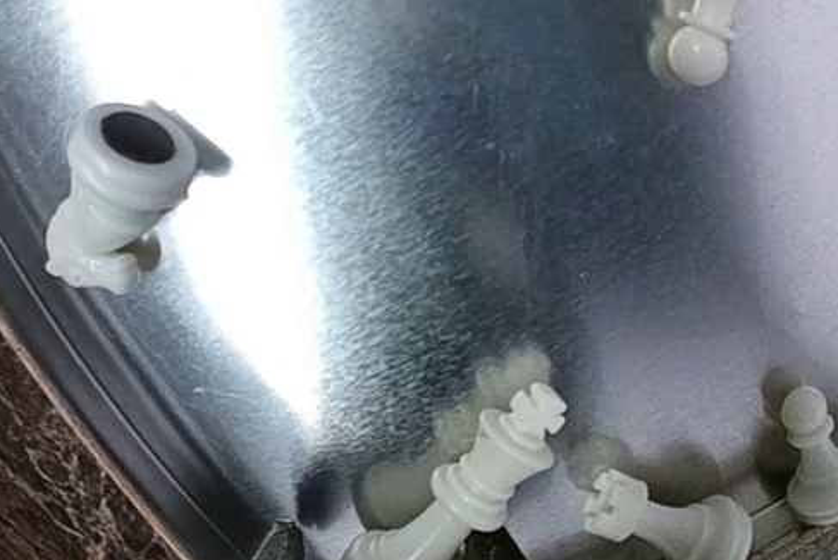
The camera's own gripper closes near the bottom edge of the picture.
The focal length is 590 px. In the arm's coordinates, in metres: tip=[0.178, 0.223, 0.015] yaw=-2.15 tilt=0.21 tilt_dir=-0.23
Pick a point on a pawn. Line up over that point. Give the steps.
Pawn: at (830, 486)
Going straight down, the gripper lands at: (385, 547)
Offset right in the picture ≈ 0.077 m
Offset up in the picture ≈ 0.013 m
Picture right, in the arm's axes = (cos(yaw), sin(yaw)) = (cos(-2.15), sin(-2.15)) = (-0.547, -0.837)
Picture up, in the arm's axes = (-sin(yaw), cos(yaw)) = (0.837, -0.547)
Move = offset right × picture right + offset up × picture up = 0.077 × (-0.547, -0.837) + 0.013 × (0.837, -0.547) = (-0.031, -0.072) m
Target = tip + move = (0.178, 0.223) + (-0.031, -0.072) = (0.147, 0.151) m
Distance to move = √((-0.031)² + (-0.072)²) = 0.078 m
Lined up already (within 0.02 m)? 0.078 ≥ 0.02, so no
